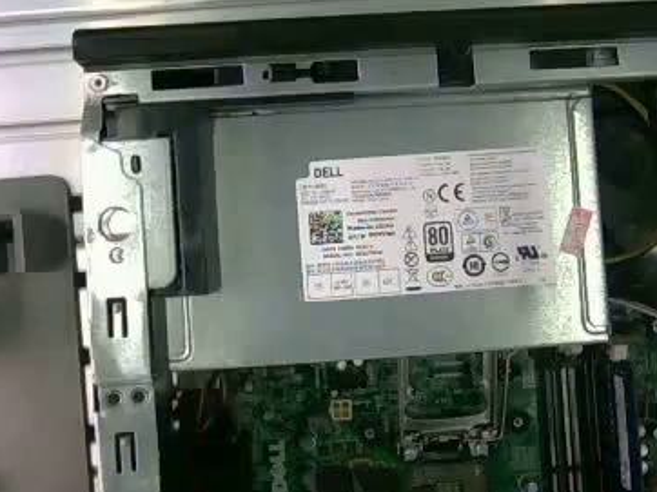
Operator: Distance of pixel 518,204 from camera < 6 inches?
Robot: no
Operator: Is it pixel 545,327 or pixel 445,413 that's farther from the camera?
Robot: pixel 445,413
Operator: Quick one: depth of pixel 639,195?
Robot: 14.8 inches
Operator: Depth estimate for pixel 588,414, please.
Robot: 14.2 inches
Operator: What's farther from the viewpoint: pixel 278,451 or pixel 342,255?
Robot: pixel 278,451
Operator: Give an estimate of the distance between pixel 545,327 and pixel 588,414.
Robot: 6.3 inches
